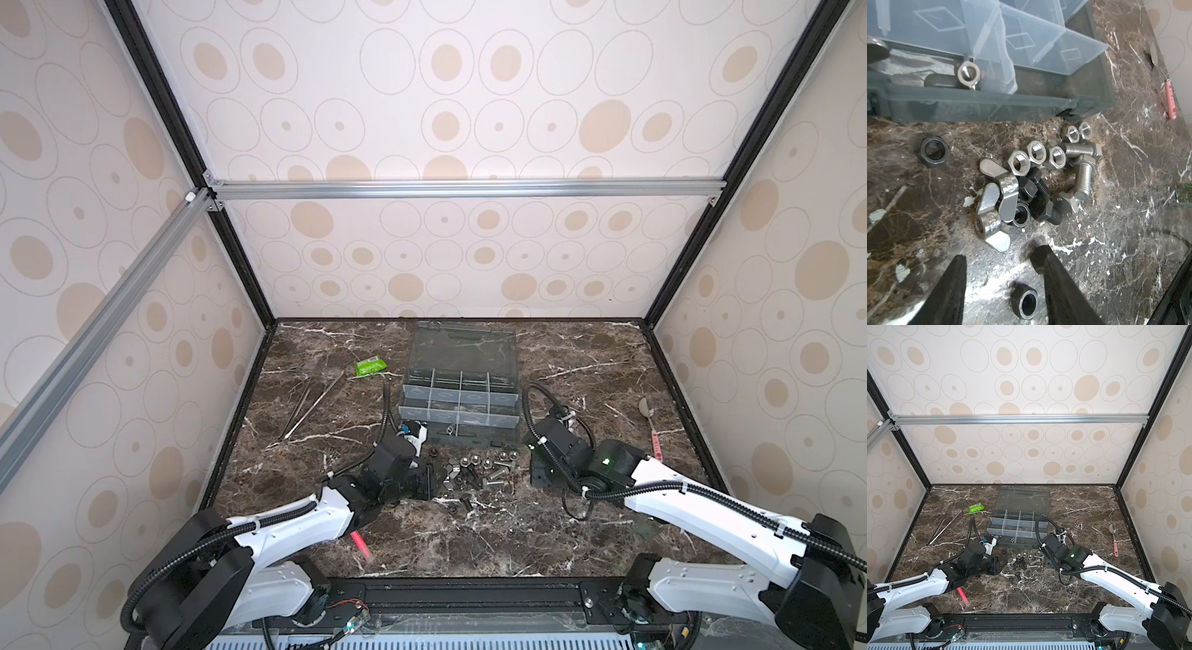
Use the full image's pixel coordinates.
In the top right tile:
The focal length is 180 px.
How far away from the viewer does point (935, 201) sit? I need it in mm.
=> 133
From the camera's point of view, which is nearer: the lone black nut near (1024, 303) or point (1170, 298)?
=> lone black nut near (1024, 303)
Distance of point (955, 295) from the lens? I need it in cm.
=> 7.2
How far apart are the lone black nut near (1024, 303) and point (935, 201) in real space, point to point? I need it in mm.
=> 110
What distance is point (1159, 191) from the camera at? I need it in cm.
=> 36.3
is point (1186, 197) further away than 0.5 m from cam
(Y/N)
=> N
